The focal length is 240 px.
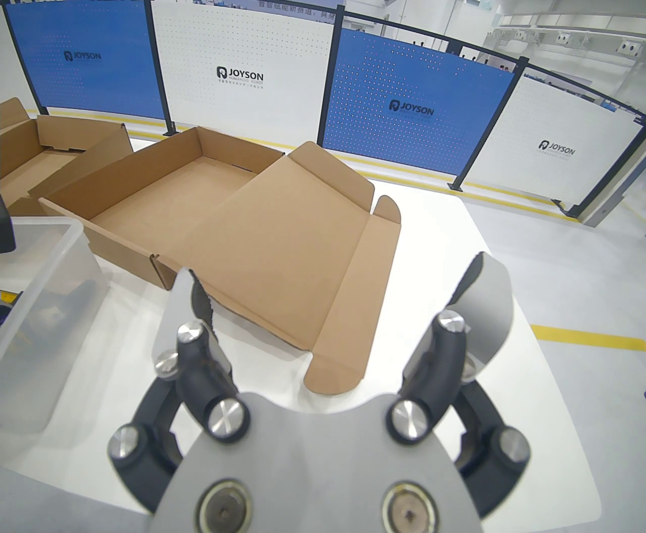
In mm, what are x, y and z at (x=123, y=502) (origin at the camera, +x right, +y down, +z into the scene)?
(-160, 199, 170)

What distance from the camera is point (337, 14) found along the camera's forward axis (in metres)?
1.70

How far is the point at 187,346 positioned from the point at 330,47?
95.01 inches

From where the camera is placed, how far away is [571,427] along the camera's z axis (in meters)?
0.26

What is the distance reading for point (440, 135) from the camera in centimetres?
219.4

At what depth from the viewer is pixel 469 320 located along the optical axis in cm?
8.1

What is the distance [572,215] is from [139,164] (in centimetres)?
376.3

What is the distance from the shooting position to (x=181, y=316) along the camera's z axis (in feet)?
0.29

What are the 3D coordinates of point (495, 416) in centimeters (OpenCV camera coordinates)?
(5.3, 4.9, 7.0)

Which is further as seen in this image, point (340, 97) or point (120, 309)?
point (340, 97)

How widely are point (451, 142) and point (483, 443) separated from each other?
8.874ft

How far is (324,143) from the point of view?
2383mm

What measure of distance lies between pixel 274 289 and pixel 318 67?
2.28 meters

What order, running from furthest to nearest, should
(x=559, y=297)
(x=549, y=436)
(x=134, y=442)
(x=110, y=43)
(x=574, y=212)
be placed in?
(x=574, y=212)
(x=110, y=43)
(x=559, y=297)
(x=549, y=436)
(x=134, y=442)

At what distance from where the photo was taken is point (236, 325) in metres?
0.29

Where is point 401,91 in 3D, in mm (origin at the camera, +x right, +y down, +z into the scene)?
(676, -1390, 1983)

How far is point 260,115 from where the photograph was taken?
2238 mm

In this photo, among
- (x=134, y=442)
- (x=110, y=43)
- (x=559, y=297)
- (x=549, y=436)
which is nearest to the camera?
(x=134, y=442)

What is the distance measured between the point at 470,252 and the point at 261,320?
40.9cm

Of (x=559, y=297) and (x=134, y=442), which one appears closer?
(x=134, y=442)

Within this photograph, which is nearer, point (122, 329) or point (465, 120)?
point (122, 329)

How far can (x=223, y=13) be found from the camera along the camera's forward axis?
1709 millimetres

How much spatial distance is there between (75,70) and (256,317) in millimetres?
3398
